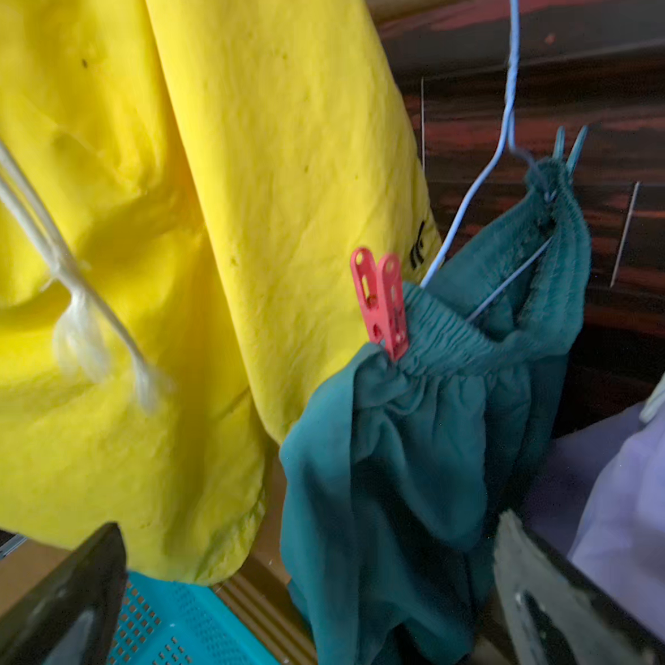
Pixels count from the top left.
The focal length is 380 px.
Are the fingertips left or right of the green shorts seen at (x=399, y=457) from this viewpoint?
A. right
B. left
B.
Which sideways direction is away from the red-pink clothespin seen at (x=379, y=304) for the gripper, left or right?
A. right
B. left
B.
In image coordinates, must the green shorts seen at (x=399, y=457) move up or down to reach the red-pink clothespin seen at (x=379, y=304)?
A. down
B. up
B.
If the gripper travels 0.07 metres the way it's pointing, do its fingertips stop short of the point level with the red-pink clothespin seen at (x=379, y=304)?
A. Yes
B. No
A.
